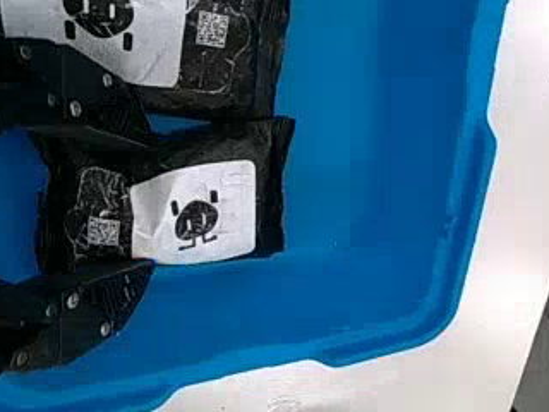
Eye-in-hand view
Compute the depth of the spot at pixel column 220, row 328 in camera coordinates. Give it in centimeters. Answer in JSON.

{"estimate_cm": 19.9}

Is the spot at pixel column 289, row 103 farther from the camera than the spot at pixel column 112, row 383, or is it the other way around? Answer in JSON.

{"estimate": "spot at pixel column 289, row 103"}

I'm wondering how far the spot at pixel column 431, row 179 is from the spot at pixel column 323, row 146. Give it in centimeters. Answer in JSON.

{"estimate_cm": 6.5}

